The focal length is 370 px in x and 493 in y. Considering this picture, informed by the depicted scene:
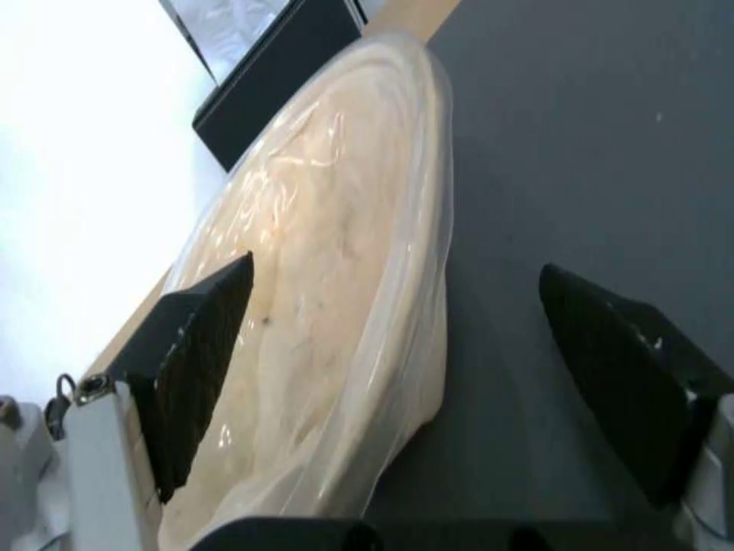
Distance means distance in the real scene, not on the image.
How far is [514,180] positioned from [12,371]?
2.304 ft

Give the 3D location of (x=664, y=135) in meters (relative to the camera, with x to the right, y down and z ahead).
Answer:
(0.116, -0.041, 0.141)

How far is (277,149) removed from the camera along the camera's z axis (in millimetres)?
202

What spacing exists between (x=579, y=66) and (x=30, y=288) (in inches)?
26.66

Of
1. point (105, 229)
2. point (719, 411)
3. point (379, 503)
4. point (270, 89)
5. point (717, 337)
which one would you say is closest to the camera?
point (719, 411)

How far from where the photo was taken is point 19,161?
1.566 feet

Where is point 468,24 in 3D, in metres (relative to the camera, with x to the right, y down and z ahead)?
(0.086, -0.158, 0.306)

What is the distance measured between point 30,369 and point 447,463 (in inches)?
26.48

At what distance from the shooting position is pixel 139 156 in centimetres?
52.5

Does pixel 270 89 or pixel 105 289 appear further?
pixel 105 289

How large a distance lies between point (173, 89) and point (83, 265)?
9.19 inches

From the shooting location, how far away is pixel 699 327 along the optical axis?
0.341 ft

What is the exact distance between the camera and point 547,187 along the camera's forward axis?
16.5 cm

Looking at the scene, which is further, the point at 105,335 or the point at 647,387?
the point at 105,335

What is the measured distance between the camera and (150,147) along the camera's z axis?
52.6 cm

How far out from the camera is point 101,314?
1.832 ft

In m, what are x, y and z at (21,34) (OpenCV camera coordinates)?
(-0.420, -0.222, 0.447)

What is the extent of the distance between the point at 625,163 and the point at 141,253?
0.606 metres

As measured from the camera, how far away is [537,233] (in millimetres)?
155

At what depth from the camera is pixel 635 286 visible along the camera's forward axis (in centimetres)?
12.0

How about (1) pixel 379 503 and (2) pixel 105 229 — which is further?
(2) pixel 105 229

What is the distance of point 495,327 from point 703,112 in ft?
0.318

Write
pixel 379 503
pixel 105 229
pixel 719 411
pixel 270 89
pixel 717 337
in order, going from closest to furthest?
pixel 719 411
pixel 717 337
pixel 379 503
pixel 270 89
pixel 105 229
